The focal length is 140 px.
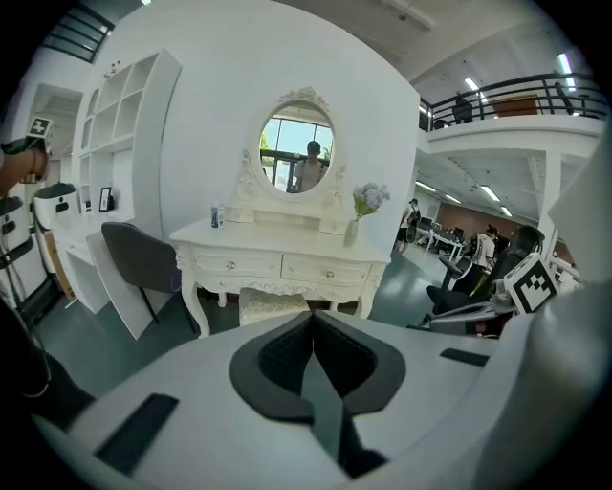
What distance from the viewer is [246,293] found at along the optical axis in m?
0.720

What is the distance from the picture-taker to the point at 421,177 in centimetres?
391.2

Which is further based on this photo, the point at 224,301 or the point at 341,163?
the point at 224,301

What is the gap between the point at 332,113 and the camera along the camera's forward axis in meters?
0.688

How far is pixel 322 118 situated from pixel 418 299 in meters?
2.150

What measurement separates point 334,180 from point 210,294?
1314 mm

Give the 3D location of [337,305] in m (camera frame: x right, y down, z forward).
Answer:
(0.245, 0.513, 1.119)

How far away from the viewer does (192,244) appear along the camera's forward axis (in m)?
0.486

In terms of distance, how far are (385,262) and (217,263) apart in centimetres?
72.2

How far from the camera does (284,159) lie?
0.787 metres

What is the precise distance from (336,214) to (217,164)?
80.9 cm

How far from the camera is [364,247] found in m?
0.712

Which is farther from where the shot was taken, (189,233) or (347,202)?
(347,202)

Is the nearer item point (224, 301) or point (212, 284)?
point (212, 284)

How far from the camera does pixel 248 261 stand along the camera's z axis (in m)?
0.549

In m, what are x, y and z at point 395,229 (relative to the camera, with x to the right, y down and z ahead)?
(0.709, -0.114, 1.053)

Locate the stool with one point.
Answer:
(270, 305)

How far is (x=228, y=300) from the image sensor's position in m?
1.090
